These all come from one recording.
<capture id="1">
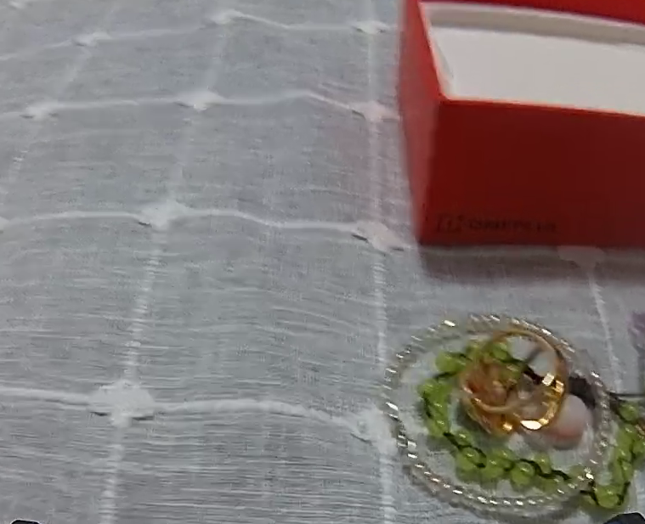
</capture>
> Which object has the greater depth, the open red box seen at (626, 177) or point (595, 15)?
point (595, 15)
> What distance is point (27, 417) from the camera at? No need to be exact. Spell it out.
sixteen centimetres
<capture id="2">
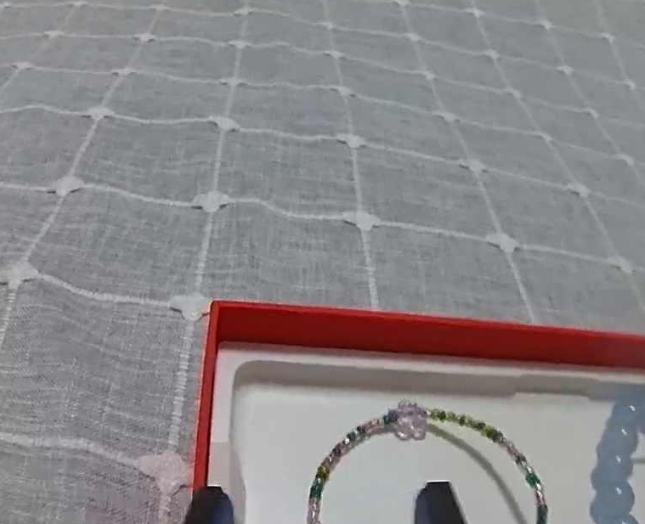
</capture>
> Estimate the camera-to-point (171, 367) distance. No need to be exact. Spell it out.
twenty-one centimetres
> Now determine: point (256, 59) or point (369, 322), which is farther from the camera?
point (256, 59)
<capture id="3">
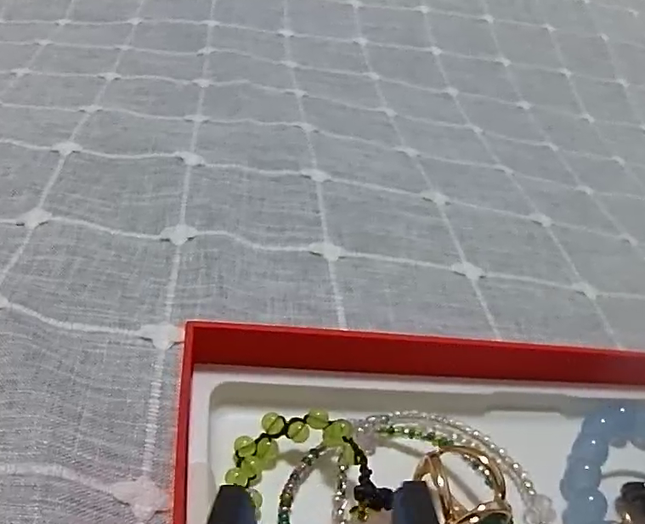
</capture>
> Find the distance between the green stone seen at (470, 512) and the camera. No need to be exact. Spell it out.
fourteen centimetres
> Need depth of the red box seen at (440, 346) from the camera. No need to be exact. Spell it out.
seventeen centimetres
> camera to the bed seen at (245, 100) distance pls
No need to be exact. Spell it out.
forty-two centimetres
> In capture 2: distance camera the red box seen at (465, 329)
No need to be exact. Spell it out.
seventeen centimetres
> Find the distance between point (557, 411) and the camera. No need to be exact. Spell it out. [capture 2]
seventeen centimetres
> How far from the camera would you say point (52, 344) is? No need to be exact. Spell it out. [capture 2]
twenty-one centimetres
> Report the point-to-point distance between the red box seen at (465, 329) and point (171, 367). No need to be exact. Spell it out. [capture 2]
ten centimetres
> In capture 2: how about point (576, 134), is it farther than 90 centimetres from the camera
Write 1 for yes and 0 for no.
0
